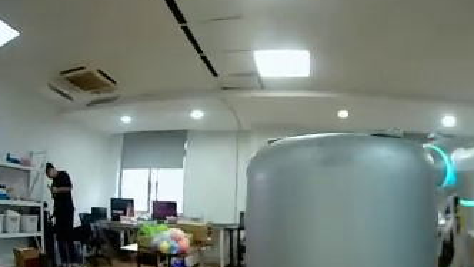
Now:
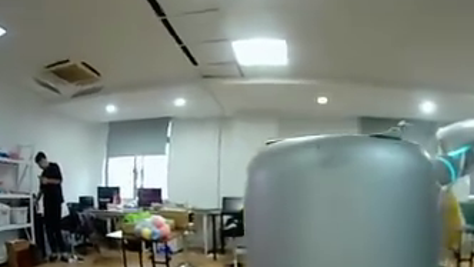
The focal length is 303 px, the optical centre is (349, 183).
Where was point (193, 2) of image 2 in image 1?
[215, 8]
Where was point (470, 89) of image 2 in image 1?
out of view
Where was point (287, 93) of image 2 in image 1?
[308, 106]
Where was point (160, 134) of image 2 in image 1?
[177, 147]
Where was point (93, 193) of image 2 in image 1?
[106, 204]
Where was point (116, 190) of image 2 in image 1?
[130, 202]
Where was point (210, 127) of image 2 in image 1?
[228, 141]
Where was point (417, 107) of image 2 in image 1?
[438, 121]
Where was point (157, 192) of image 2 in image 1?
[172, 205]
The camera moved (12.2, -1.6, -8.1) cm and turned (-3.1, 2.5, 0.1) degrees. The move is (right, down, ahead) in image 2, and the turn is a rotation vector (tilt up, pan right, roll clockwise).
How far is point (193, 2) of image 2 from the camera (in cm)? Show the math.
In image 1: (215, 8)
Lens distortion: too large to triangulate
Depth ~ 197.4 cm
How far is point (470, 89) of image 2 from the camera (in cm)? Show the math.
In image 1: out of view, so can't triangulate
Depth ~ 422.4 cm
